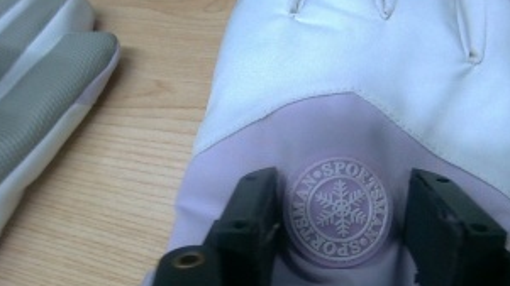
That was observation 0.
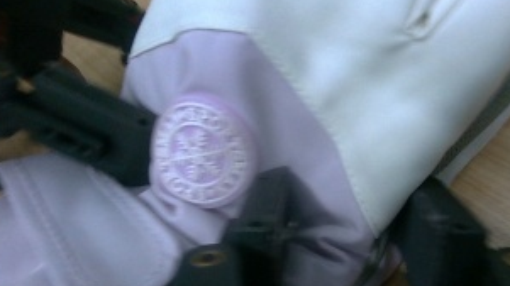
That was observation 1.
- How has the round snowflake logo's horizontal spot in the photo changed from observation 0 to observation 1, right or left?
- left
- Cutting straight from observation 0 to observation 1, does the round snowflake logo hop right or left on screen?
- left
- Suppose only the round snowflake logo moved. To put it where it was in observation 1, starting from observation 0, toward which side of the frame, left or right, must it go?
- left
